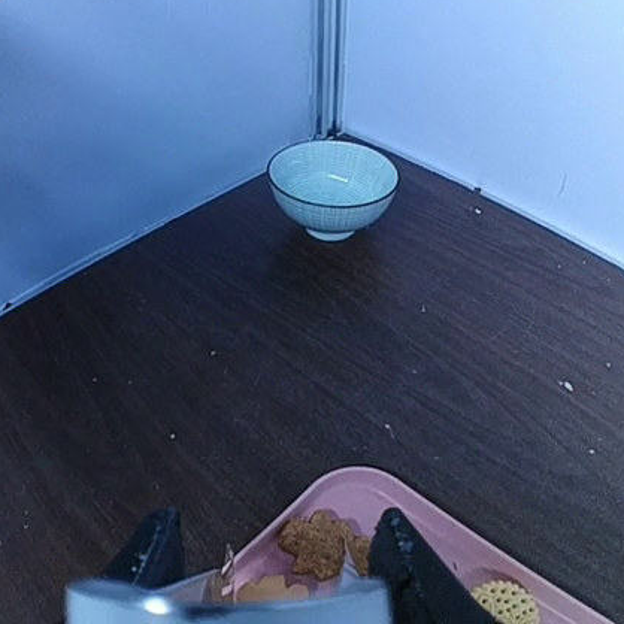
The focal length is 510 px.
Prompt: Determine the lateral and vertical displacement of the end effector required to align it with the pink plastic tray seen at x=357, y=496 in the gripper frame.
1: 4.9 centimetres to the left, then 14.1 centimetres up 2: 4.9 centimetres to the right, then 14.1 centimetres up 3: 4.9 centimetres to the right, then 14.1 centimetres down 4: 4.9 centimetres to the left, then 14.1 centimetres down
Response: 3

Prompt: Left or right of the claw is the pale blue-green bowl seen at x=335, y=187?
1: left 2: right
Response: 2

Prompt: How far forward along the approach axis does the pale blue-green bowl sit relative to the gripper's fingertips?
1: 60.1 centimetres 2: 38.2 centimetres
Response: 2

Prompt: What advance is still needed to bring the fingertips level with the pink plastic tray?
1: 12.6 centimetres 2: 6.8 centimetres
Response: 1

